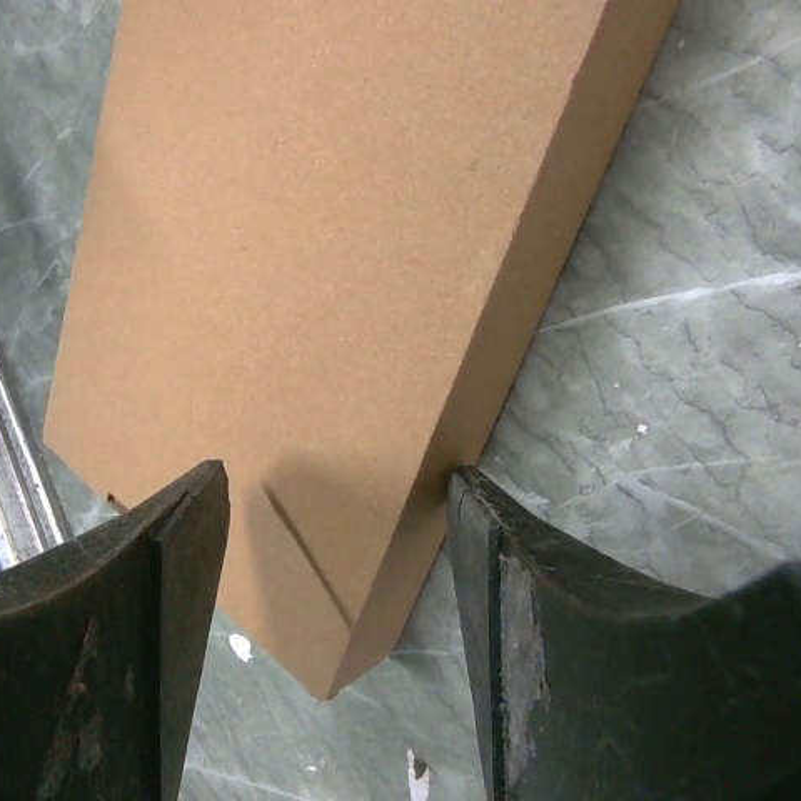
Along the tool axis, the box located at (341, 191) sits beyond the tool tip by 37 millimetres.
